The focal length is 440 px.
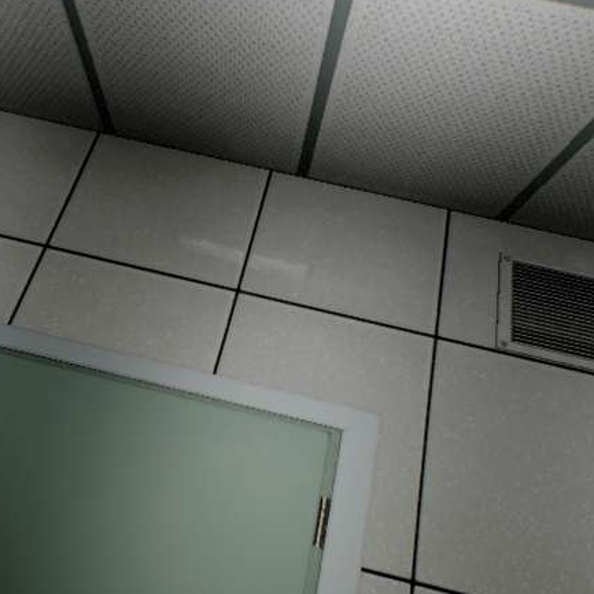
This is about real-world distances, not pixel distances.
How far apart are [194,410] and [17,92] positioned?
177cm

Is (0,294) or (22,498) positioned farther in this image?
(0,294)

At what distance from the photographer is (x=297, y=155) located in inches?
85.5

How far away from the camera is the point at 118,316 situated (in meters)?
1.86

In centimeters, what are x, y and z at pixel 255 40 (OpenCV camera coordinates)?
(-16, -93, 170)

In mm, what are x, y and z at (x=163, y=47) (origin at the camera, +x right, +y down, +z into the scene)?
(-534, -972, 1769)

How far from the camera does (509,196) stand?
2.20 m

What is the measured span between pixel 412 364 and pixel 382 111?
3.46 feet

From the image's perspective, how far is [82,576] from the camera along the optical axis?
4.67 feet

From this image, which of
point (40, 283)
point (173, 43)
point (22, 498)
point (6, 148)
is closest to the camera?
point (22, 498)

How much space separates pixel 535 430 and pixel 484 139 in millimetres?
1221

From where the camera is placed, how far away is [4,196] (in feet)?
6.64

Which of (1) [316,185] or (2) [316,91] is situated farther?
(1) [316,185]

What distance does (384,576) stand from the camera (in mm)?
1606

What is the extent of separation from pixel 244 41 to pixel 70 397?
153cm

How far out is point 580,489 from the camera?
187 centimetres

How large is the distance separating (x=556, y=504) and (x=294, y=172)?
185 centimetres

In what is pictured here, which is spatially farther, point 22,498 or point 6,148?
point 6,148

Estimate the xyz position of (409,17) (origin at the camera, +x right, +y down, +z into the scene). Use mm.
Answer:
(348, -893, 1562)

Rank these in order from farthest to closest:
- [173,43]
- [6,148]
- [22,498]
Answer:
[6,148]
[173,43]
[22,498]

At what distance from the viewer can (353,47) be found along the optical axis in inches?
65.9

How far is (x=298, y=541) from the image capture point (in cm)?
160

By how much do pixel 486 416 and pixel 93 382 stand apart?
5.45 feet
